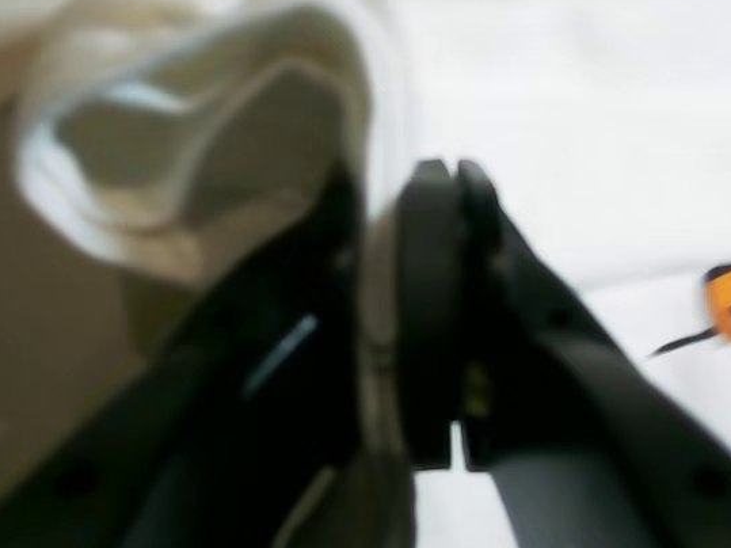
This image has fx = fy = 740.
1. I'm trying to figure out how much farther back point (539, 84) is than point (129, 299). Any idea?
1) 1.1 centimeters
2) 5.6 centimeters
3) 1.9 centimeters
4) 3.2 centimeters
2)
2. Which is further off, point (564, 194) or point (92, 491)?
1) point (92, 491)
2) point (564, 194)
2)
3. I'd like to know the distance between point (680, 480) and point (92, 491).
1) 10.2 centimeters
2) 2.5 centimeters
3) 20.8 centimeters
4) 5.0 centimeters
4)
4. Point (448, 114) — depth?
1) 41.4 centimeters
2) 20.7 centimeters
2)
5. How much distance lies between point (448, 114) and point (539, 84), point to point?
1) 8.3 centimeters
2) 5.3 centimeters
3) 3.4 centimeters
3)
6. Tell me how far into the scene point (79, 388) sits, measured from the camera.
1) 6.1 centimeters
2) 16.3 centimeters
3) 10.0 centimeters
2)
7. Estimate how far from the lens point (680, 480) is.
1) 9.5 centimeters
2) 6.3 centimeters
2)
